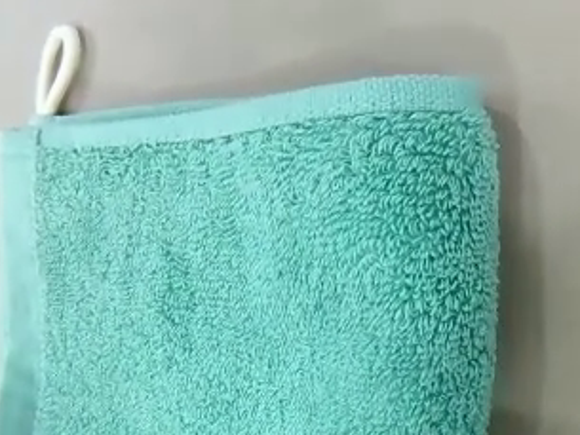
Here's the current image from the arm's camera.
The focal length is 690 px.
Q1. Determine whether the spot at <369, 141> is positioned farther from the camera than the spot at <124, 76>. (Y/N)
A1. N

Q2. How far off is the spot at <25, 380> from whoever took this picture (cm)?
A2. 21.3

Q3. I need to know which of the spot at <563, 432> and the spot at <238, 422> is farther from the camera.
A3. spot at <238, 422>

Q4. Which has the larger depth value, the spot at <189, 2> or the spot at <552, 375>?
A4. spot at <189, 2>

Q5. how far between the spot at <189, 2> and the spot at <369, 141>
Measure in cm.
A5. 8.3

